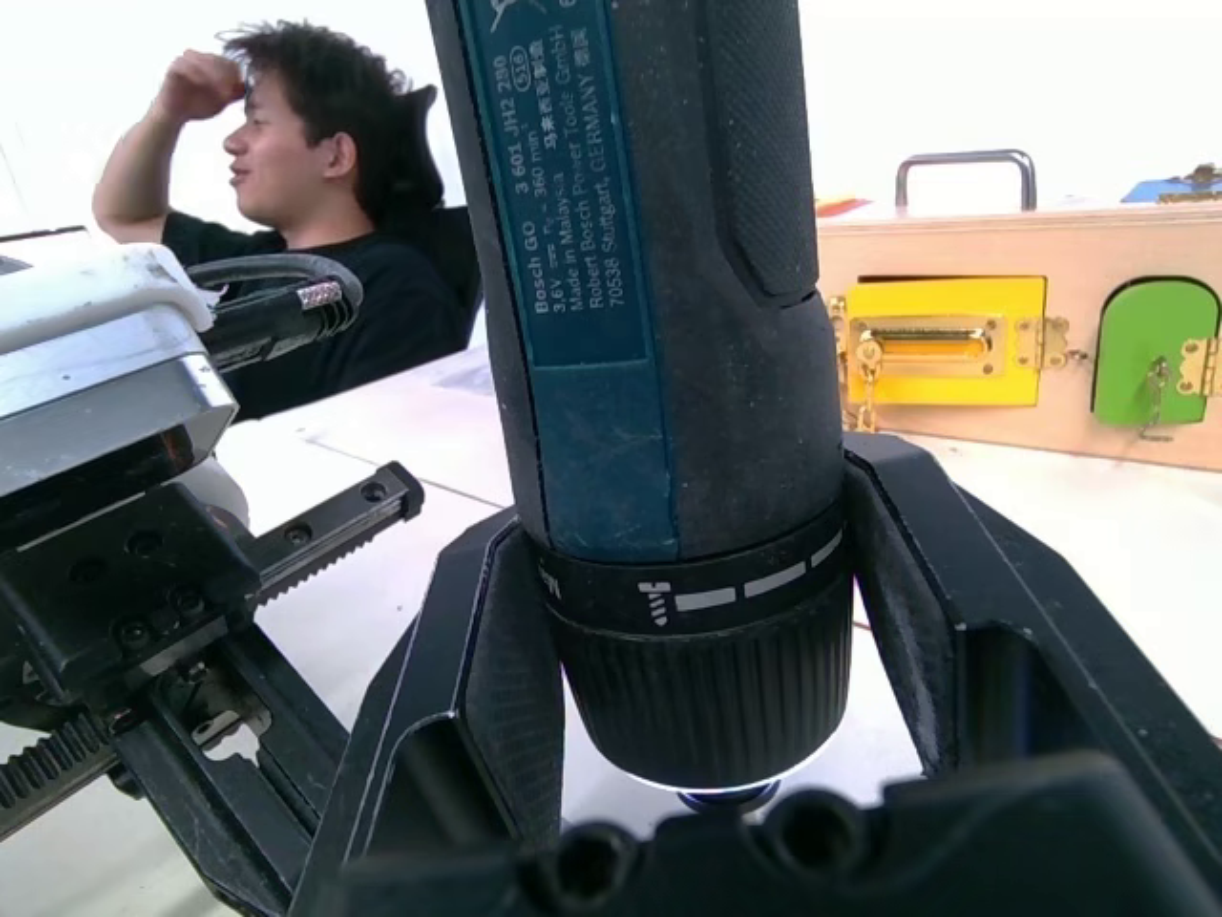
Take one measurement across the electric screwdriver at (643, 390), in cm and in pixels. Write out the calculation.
Physical size: about 3.4 cm
Opposite edges: (502, 406), (836, 369)
Apparent size = sqrt((836 - 502)^2 + (406 - 369)^2) = 336 px
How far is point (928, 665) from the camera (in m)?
0.063
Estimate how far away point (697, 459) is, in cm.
7.0
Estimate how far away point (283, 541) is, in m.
0.148
